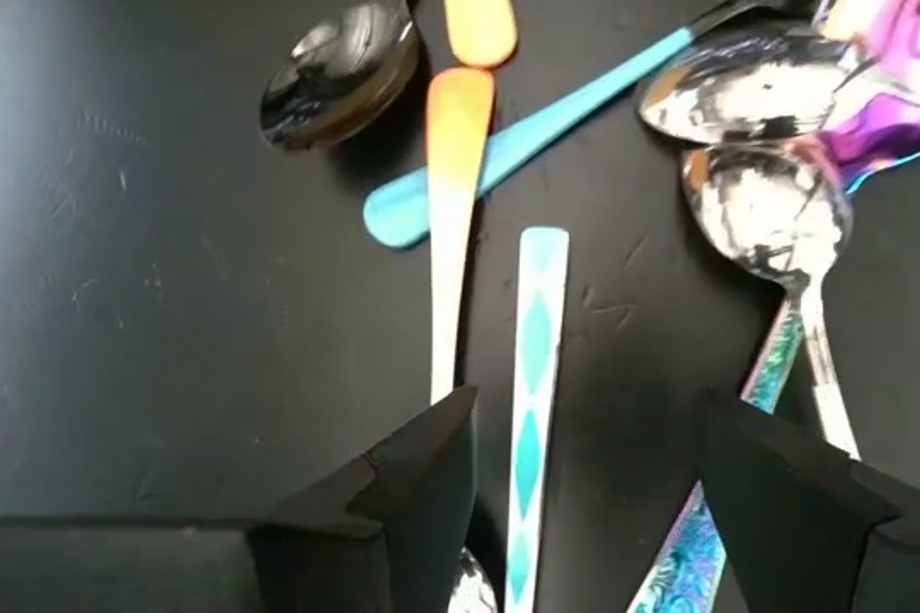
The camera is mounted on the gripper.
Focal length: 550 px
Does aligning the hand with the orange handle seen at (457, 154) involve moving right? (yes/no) no
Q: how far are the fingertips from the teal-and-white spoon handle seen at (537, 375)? 3.4 centimetres
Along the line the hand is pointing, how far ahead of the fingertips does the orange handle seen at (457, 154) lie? 5.4 centimetres
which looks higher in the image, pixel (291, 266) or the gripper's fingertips pixel (291, 266)
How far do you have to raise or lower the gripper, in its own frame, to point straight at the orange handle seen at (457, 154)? up: 4.5 centimetres
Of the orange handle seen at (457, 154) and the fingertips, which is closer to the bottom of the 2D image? the fingertips
